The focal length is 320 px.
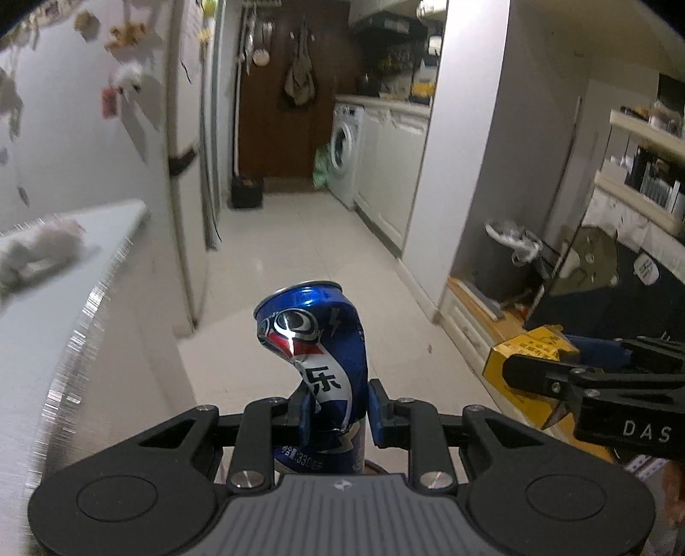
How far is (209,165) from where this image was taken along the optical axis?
1.453 meters

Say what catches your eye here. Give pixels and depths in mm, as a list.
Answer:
- white liner (526, 249): 1001 mm
- brown door (278, 107): 2409 mm
- dented blue soda can (315, 342): 141 mm

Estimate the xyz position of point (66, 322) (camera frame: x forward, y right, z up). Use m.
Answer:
(0.185, -0.219, -0.008)

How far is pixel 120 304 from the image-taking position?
264 millimetres

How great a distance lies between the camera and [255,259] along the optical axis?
1.723m

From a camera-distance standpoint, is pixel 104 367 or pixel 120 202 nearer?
pixel 104 367

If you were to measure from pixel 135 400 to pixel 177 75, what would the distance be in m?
0.914

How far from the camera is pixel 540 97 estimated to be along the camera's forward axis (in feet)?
2.665

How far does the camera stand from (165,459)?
0.062 m

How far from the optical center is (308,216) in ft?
7.436

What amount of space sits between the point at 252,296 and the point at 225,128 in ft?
5.667

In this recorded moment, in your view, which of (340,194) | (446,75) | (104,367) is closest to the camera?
(104,367)

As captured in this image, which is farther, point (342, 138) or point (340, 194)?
point (340, 194)

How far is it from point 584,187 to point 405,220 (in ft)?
3.139

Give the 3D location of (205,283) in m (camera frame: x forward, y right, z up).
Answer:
(1.443, -0.657, 0.141)

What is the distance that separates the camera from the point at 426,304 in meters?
1.481

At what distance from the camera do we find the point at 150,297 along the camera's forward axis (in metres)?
0.383

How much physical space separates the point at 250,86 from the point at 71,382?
293.8 cm
